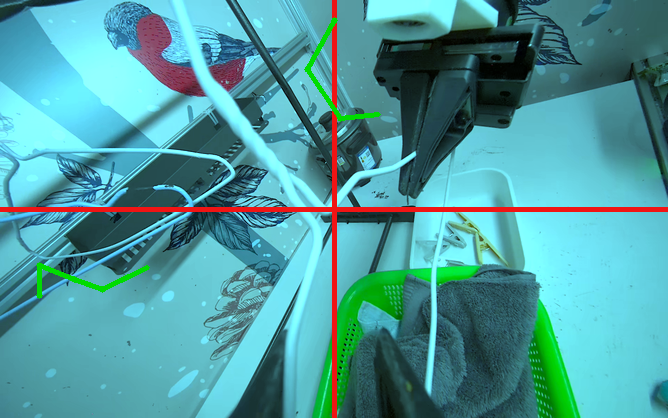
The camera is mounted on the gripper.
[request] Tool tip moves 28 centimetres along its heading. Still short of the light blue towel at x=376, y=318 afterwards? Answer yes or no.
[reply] no
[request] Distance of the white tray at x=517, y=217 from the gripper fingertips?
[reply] 39.1 centimetres
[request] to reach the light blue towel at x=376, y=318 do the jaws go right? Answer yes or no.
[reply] yes
